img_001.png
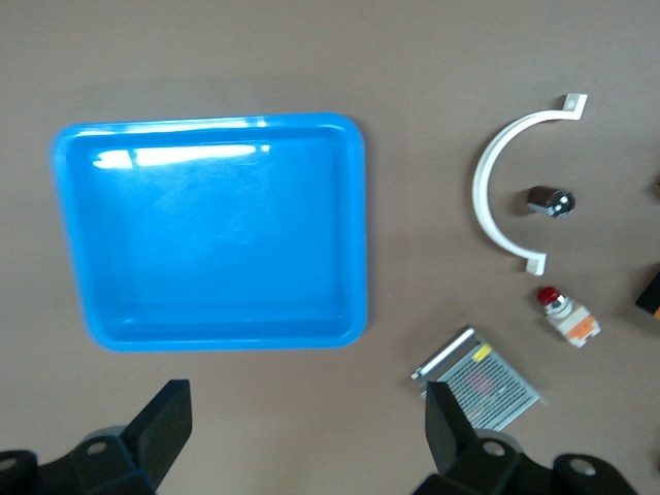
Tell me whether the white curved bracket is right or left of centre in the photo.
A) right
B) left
A
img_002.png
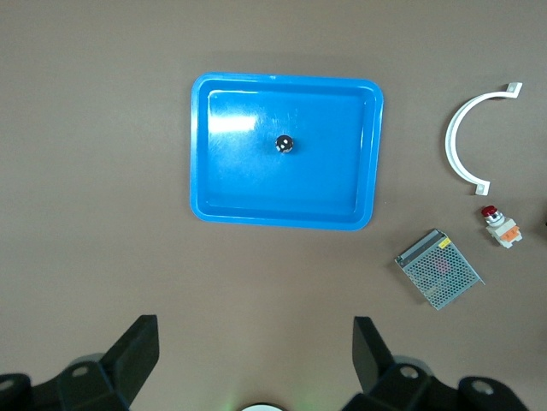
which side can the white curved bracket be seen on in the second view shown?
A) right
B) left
A
